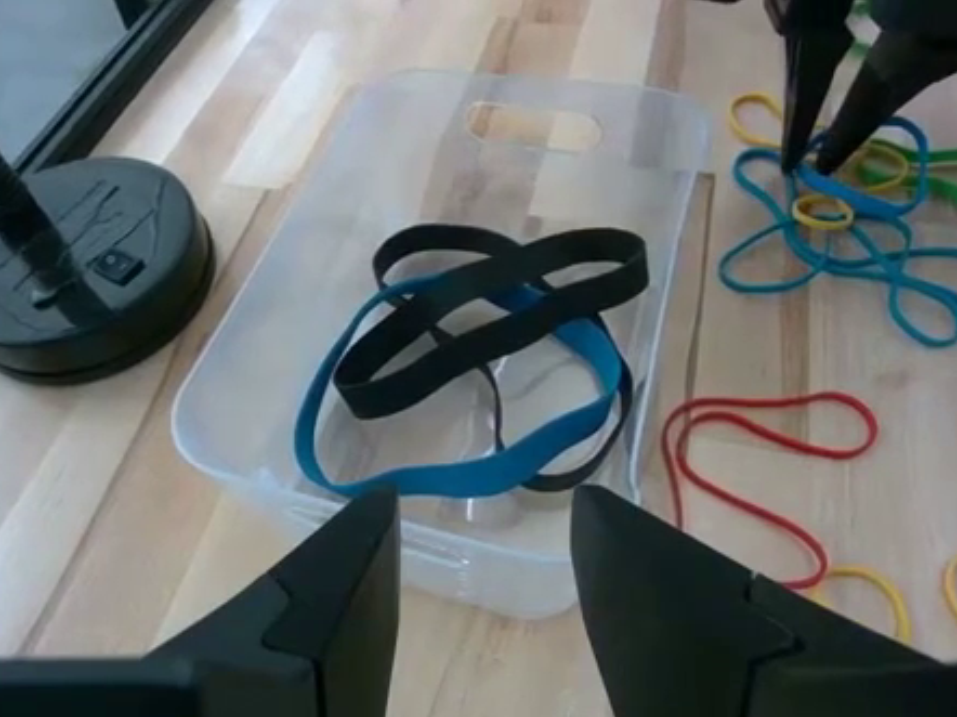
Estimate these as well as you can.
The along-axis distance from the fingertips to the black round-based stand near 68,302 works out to 211 mm.
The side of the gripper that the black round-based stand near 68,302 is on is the left.
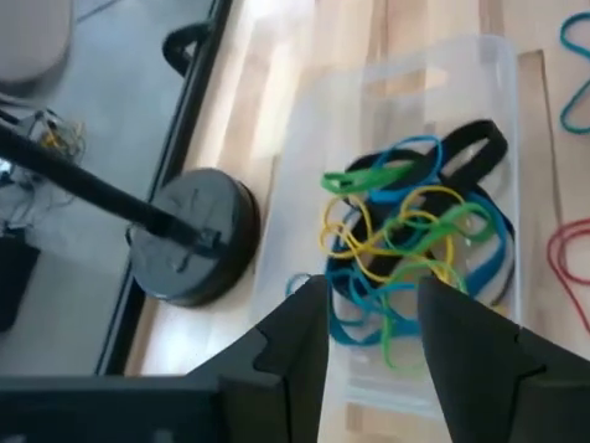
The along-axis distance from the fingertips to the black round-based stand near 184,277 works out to 198 mm.
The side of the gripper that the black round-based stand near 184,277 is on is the left.
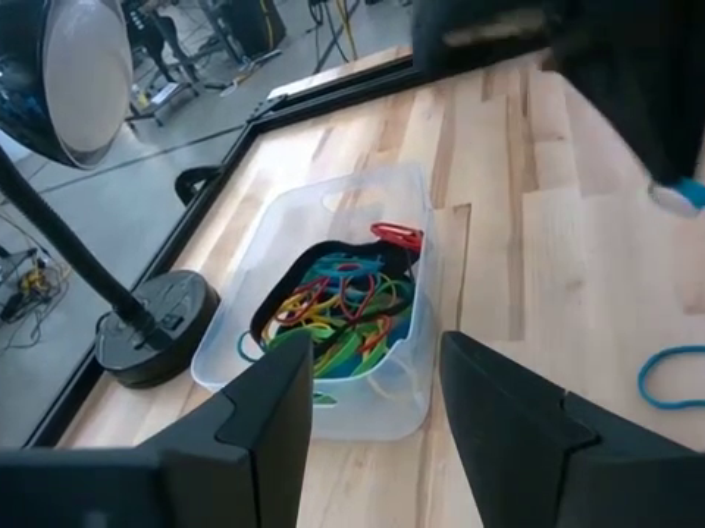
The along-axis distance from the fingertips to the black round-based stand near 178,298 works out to 328 mm.
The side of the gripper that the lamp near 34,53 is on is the left.
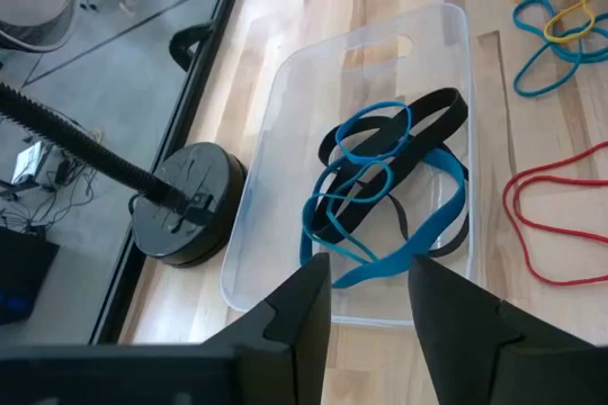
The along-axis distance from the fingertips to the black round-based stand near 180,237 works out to 198 mm.
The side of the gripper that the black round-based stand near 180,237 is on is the left.
